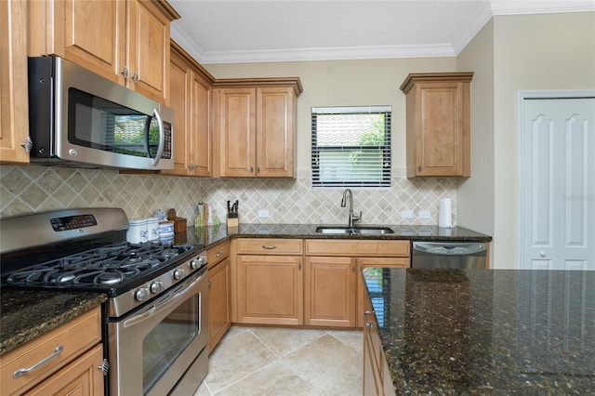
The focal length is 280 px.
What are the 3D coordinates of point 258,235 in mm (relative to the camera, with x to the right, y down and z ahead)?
(-351, 343, 2576)

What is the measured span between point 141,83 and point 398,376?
189 centimetres

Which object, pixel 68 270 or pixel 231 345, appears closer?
pixel 68 270

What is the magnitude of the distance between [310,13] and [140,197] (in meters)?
2.11

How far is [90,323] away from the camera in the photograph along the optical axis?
42.6 inches

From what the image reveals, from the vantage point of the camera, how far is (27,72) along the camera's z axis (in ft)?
3.57

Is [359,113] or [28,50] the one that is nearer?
[28,50]

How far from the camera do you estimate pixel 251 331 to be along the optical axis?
263cm

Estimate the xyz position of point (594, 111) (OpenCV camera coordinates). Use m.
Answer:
(2.34, -0.69, 2.23)

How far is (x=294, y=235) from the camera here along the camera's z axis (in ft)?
8.39

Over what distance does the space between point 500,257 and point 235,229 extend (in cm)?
235

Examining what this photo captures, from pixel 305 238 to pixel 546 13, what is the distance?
269 centimetres

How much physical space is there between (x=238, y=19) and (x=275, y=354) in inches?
114

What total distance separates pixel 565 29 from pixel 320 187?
2.44 m

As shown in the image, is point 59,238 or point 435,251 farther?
point 435,251

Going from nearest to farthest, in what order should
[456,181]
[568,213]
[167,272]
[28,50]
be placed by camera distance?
[28,50] < [167,272] < [568,213] < [456,181]

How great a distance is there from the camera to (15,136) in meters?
1.03

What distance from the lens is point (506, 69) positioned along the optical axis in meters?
2.33

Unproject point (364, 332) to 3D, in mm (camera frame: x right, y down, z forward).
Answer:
(343, 683, 1438)

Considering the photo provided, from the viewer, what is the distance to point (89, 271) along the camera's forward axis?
1.29 meters

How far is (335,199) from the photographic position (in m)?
3.15

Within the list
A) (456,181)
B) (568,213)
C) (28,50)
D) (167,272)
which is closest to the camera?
(28,50)

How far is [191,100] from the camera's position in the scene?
96.5 inches
